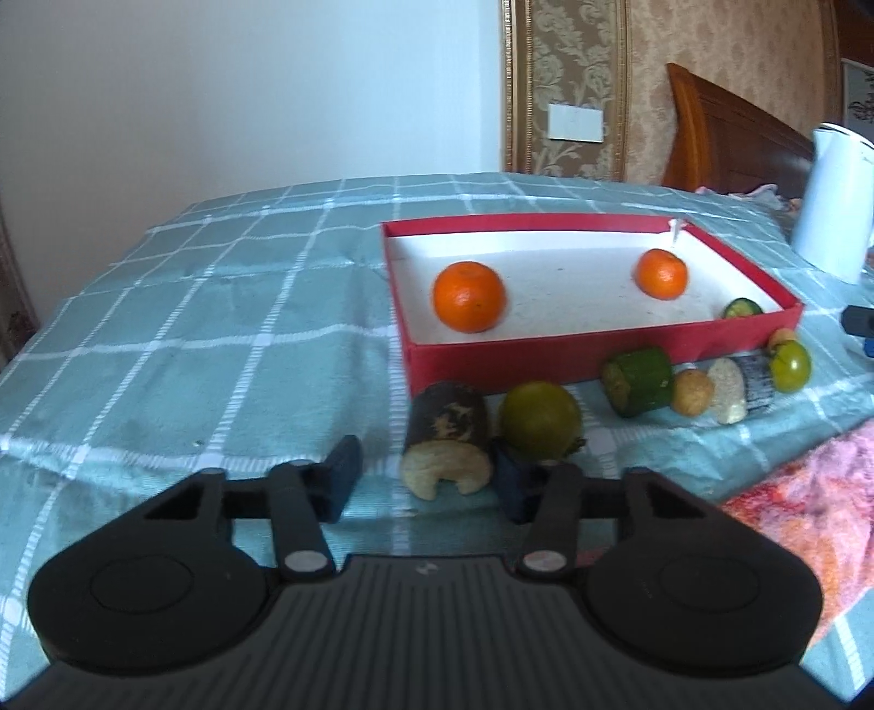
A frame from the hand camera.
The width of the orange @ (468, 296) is 4.3 centimeters.
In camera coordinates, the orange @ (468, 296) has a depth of 22.4 centimeters.
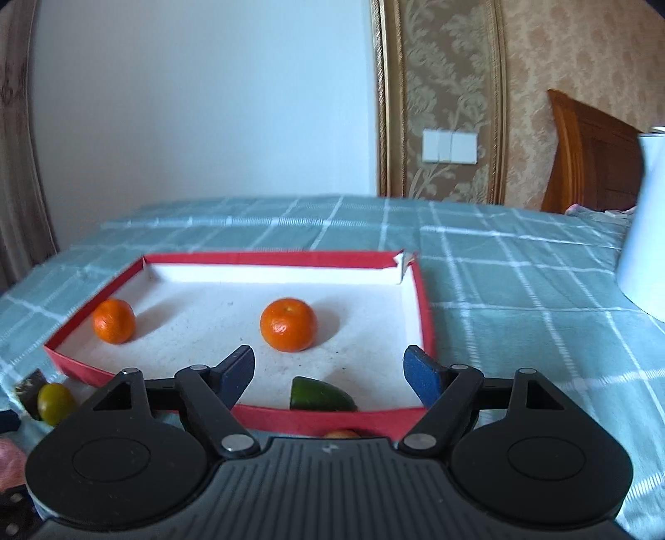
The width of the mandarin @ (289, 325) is 4.3 centimeters.
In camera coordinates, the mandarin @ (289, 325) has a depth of 22.2 centimeters.
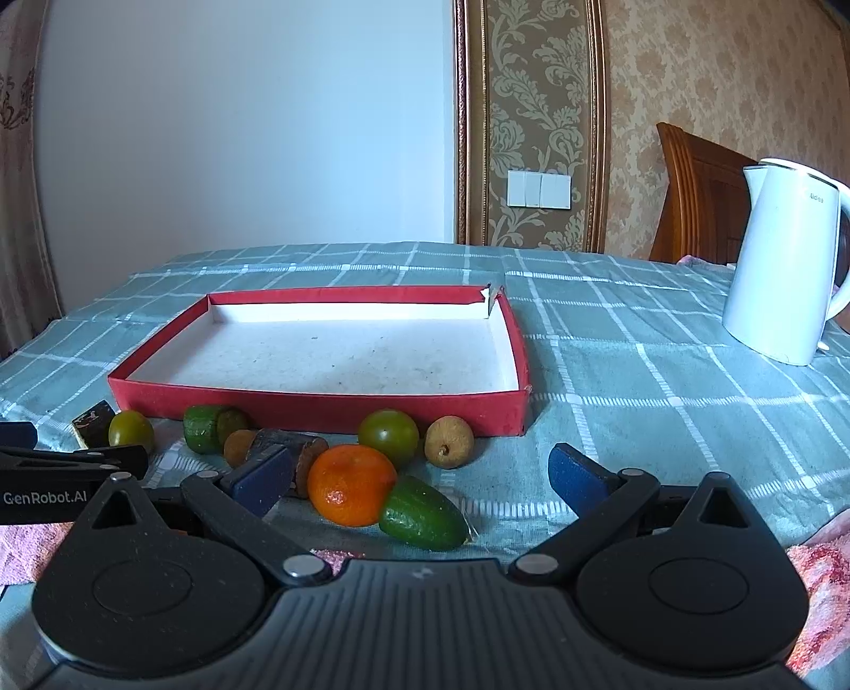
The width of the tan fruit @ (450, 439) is 2.7 centimeters.
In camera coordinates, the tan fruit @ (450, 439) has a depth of 21.3 centimeters.
